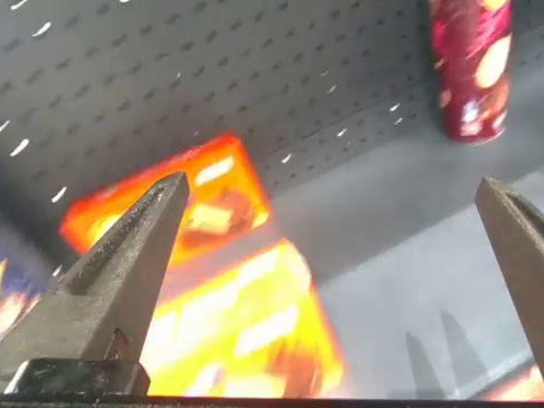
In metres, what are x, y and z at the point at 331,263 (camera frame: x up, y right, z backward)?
(-0.054, 0.055, -0.336)

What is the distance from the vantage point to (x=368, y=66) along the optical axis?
40.8cm

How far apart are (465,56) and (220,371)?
35.5 centimetres

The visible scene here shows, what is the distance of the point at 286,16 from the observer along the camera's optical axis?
1.178ft

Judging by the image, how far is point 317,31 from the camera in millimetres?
374

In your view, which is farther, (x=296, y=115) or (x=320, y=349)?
(x=296, y=115)

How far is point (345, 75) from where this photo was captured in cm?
40.5

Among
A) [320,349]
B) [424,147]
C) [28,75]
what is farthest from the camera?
[424,147]

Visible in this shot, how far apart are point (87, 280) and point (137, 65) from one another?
310 mm

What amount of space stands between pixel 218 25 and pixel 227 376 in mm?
294

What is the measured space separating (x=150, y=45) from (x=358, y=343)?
1.002 ft

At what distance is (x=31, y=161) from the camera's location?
0.358m

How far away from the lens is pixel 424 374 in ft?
0.771

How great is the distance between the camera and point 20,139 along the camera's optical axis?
0.346m

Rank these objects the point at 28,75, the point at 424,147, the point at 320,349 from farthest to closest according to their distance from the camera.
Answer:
1. the point at 424,147
2. the point at 28,75
3. the point at 320,349

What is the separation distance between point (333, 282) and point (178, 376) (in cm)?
15.5

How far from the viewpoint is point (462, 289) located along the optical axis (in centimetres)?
27.2

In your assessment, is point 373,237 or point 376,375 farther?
point 373,237

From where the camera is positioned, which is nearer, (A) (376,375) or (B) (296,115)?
(A) (376,375)

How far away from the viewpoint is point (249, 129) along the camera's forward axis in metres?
0.403

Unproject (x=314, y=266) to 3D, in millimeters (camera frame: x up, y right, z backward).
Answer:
(-58, 40, -341)

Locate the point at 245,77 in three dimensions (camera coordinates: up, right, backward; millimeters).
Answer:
(127, -26, -377)
